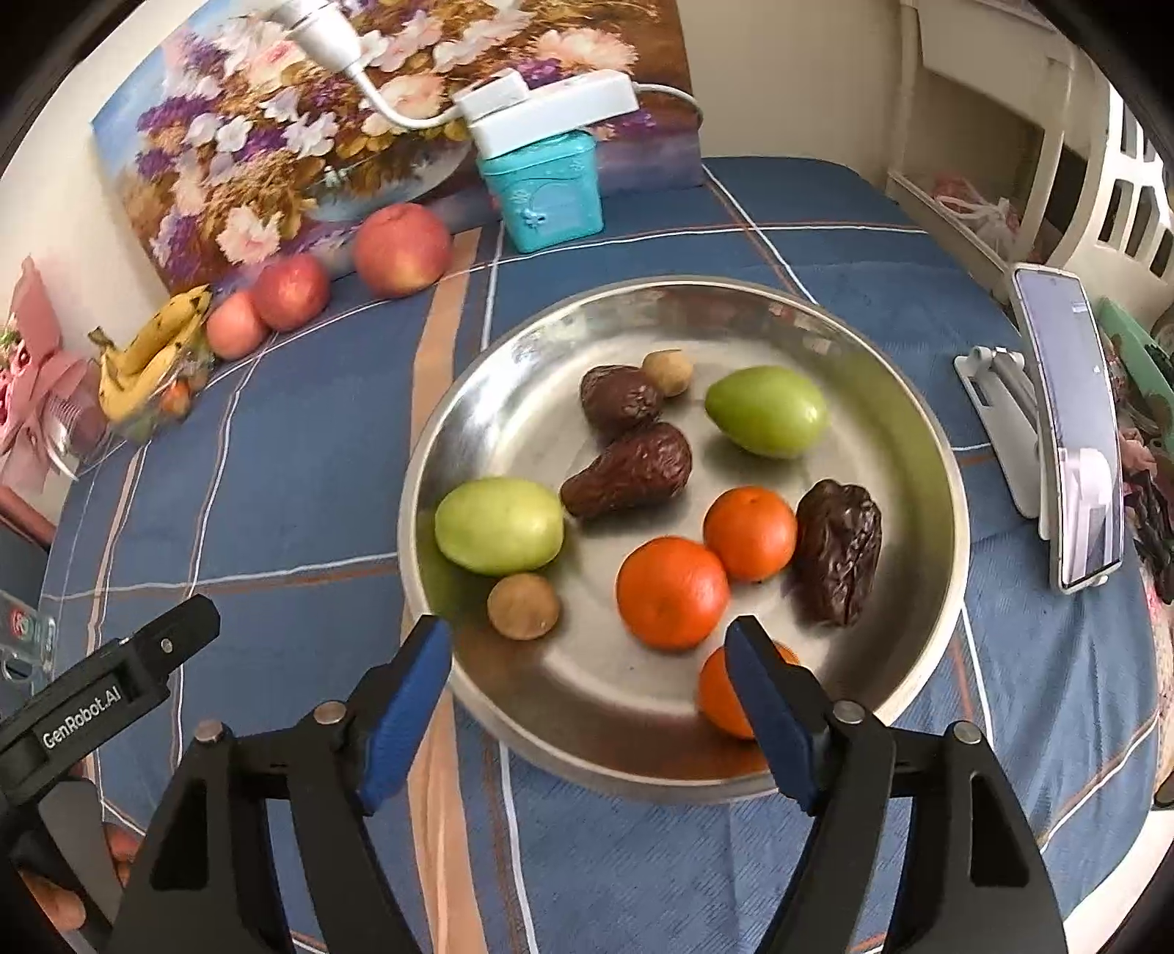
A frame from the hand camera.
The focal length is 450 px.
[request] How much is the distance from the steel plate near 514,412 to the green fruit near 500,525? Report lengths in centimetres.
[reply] 7.3
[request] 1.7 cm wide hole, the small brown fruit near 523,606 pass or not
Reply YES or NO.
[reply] NO
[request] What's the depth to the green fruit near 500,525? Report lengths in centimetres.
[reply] 16.0
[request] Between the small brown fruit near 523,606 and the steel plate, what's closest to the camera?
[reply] small brown fruit
